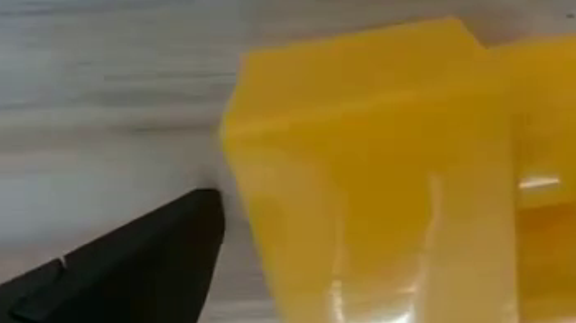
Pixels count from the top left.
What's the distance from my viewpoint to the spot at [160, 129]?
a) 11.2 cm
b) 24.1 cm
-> a)
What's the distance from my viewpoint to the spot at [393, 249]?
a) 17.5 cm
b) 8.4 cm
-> b)
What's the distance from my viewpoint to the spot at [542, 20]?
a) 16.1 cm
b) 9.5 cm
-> b)
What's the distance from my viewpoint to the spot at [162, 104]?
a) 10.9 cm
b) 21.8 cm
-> a)
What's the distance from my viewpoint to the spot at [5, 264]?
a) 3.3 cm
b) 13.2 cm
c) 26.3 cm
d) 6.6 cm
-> b)
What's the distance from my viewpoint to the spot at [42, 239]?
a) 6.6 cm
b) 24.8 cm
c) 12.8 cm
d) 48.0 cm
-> c)
